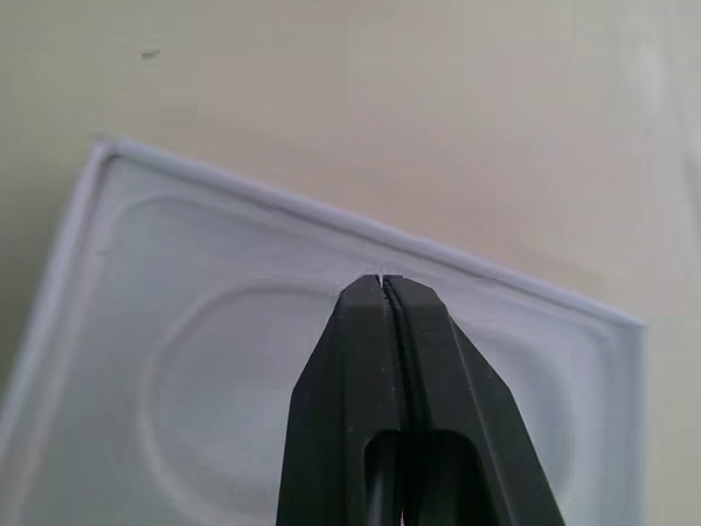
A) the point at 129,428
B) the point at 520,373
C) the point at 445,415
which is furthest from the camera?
the point at 520,373

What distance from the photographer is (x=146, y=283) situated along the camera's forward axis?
10.8cm

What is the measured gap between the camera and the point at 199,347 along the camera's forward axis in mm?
110

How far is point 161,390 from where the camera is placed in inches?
4.21

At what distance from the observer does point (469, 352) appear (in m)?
0.07

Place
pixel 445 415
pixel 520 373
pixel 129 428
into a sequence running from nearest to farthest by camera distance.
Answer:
1. pixel 445 415
2. pixel 129 428
3. pixel 520 373

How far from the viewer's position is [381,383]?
62 millimetres

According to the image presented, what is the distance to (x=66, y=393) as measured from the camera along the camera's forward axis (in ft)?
0.33

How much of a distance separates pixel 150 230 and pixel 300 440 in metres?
0.07

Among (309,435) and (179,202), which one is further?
(179,202)

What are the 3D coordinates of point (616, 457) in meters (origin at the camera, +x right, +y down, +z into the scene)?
(0.096, 0.070, 0.167)

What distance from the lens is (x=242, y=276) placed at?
11.6cm

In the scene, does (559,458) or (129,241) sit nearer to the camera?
(129,241)

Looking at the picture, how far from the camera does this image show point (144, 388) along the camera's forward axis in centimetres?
10.6

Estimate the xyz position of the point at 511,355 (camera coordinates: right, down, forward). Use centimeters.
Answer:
(4.9, 2.8, 14.1)

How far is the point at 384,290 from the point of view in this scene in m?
0.09

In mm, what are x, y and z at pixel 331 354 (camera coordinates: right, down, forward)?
(-3, 14, 68)

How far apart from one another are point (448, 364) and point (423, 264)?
0.07m

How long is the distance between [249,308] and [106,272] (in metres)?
0.03

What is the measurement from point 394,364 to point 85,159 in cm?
8.8
